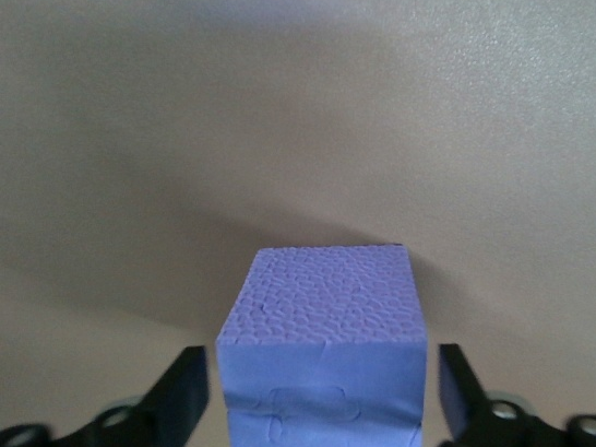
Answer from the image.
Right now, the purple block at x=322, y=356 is 6 centimeters from the gripper tips.
